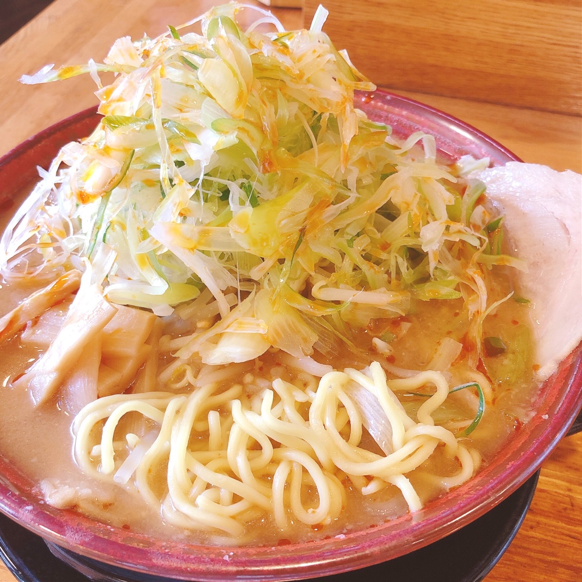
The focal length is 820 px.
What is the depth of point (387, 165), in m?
0.298
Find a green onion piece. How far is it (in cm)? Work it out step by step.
Pixel: (106, 201)
Endpoints: (87, 253), (133, 149)
Span in the image = √((133 - 87)² + (253 - 149)²) = 114 px
Actual span ≈ 3.9 cm
Depth = focal length × actual span / span in the image = 820 × 3.9 / 114 = 28.1 cm
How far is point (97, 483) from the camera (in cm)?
25.2
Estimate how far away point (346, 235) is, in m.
0.282
